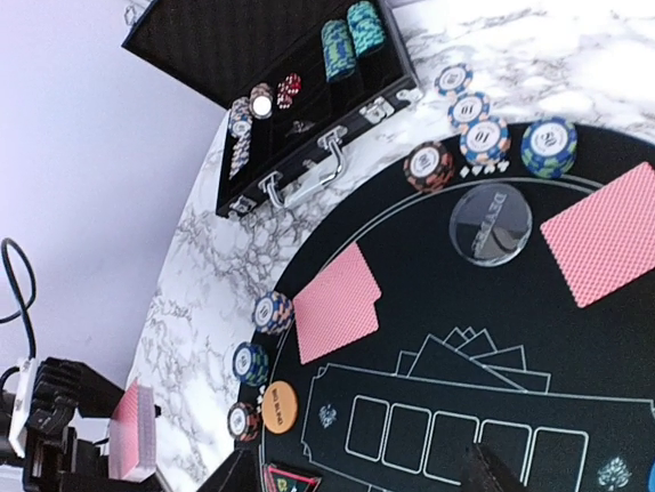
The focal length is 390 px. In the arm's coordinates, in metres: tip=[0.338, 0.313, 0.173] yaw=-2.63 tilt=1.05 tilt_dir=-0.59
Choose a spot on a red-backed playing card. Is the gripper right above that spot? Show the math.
Red-backed playing card: at (630, 226)
Going straight down, the gripper lands at: (524, 439)
Gap right in the picture ~ 0.091 m
Gap up in the picture ~ 0.114 m
Picture right, in the arm's axes = (cos(yaw), sin(yaw)) = (cos(-2.63), sin(-2.63)) = (-0.872, -0.490)
Picture up, in the arm's axes = (-sin(yaw), cos(yaw)) = (0.490, -0.872)
Move = gap right * picture right + gap up * picture up = 0.091 * (-0.872, -0.490) + 0.114 * (0.490, -0.872) = (-0.023, -0.144) m
New position = tip + move = (0.338, 0.313) + (-0.023, -0.144) = (0.315, 0.169) m
Distance to move = sqrt((-0.023)**2 + (-0.144)**2) = 0.146 m
Lined up (within 0.02 m)? 0.146 >= 0.02, so no
